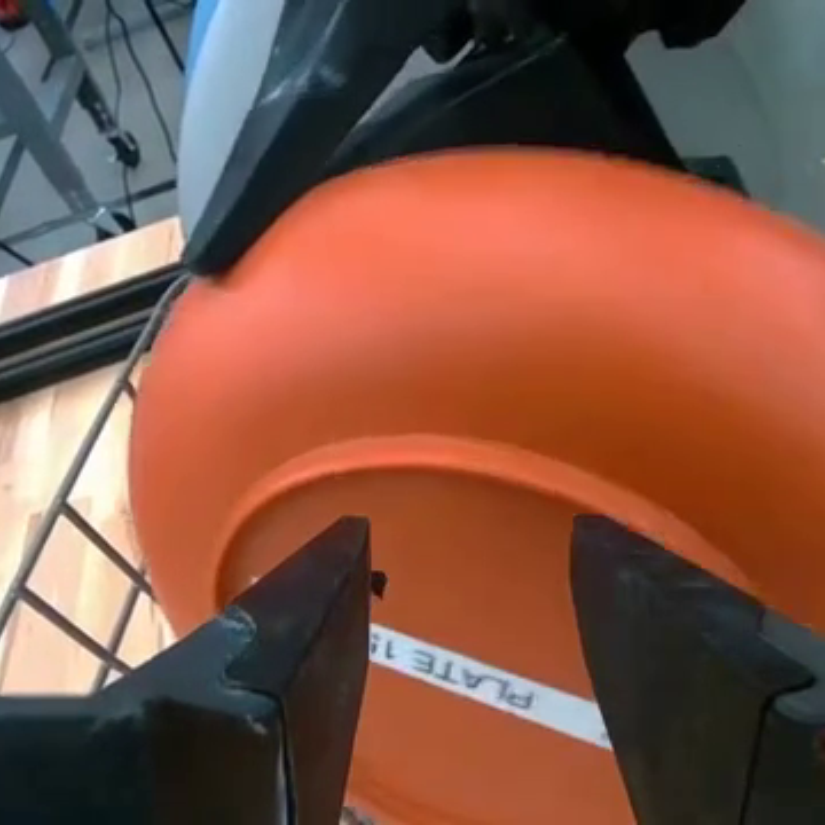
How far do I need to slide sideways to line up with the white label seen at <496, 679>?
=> About 0.005m to the right.
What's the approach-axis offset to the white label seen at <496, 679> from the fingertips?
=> Around 0.020m forward.
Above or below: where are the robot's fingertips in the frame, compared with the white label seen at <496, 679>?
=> The robot's fingertips appear above the white label seen at <496, 679> in the frame.
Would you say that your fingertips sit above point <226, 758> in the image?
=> Yes.
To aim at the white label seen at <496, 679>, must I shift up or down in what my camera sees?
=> Down from the camera's view.
